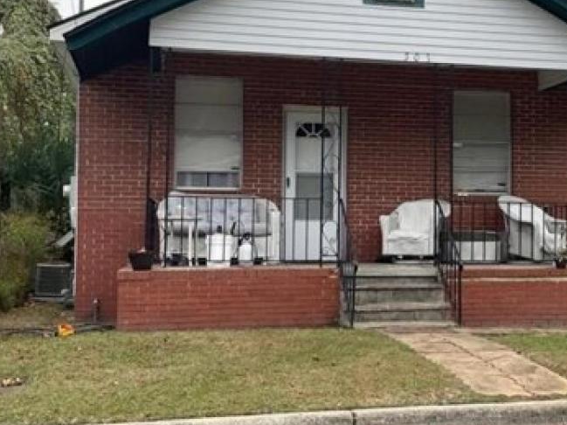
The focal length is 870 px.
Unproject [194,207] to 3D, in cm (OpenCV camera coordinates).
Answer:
(-113, -6, 1135)

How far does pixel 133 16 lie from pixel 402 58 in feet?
10.8

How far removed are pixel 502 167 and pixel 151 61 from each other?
5.34m

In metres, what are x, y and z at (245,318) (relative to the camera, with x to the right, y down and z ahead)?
(-0.43, 1.21, 10.06)

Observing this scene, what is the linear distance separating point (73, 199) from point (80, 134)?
3.97ft

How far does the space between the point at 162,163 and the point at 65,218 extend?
6508 millimetres

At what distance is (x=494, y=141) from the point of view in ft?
41.5

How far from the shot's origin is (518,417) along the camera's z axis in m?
6.25

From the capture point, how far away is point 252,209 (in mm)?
11549

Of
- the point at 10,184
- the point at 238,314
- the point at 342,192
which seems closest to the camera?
the point at 238,314

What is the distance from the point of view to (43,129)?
19.3 m

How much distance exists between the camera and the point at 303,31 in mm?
10671

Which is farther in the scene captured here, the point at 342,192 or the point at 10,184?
the point at 10,184

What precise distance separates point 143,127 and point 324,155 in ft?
8.10

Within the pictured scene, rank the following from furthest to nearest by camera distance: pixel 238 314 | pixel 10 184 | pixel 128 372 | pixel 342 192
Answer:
pixel 10 184 → pixel 342 192 → pixel 238 314 → pixel 128 372

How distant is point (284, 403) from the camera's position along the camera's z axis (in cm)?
641

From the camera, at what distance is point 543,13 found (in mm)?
11179

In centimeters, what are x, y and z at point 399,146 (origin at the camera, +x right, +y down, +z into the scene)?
(167, -95, 1235)

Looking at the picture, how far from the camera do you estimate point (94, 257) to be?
38.6 feet

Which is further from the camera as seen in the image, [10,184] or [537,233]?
[10,184]

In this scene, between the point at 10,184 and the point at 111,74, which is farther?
the point at 10,184

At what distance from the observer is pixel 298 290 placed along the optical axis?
10.2 meters

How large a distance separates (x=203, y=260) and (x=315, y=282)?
151cm
